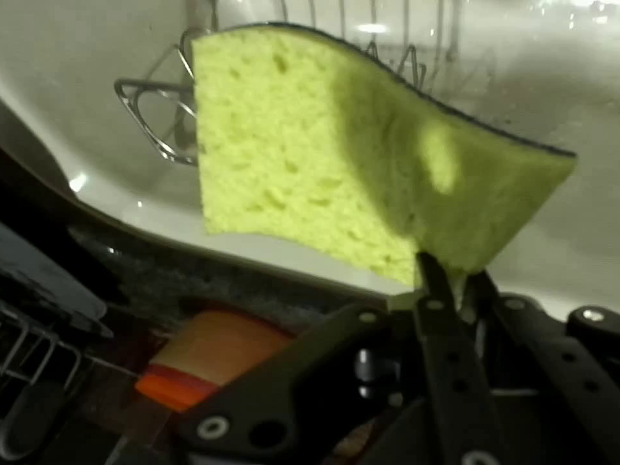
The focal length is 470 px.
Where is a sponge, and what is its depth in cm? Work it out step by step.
Location: (350, 168)
Edges: (198, 115), (542, 203)
Apparent size = sqrt((542 - 198)^2 + (203 - 115)^2) = 355 px
Physical size: about 12.2 cm
Depth = focal length * physical size / apparent size = 470 * 12.2 / 355 = 16.2 cm
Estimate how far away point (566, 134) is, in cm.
29.2
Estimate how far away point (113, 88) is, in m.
0.317
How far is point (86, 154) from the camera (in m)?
0.313
